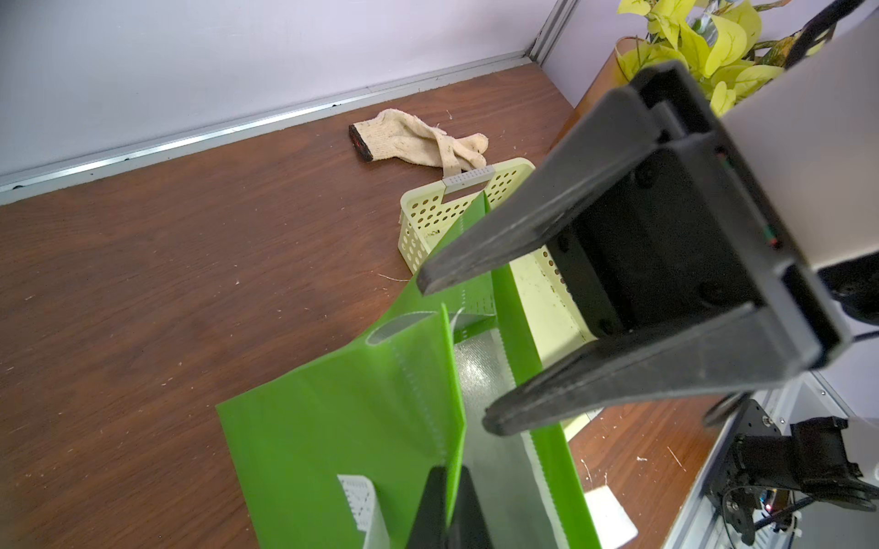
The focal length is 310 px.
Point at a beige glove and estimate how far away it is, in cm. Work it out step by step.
Pixel: (418, 138)
Opposite edges: (349, 129), (484, 155)
Span in the image = sqrt((484 - 349)^2 + (155 - 129)^2) = 137 px
True span ≈ 21.0 cm
Distance from the camera = focal length * true span / span in the image = 310 * 21.0 / 137 = 47.5 cm
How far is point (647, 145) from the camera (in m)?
0.091
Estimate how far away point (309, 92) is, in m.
0.449
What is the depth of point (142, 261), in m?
0.323
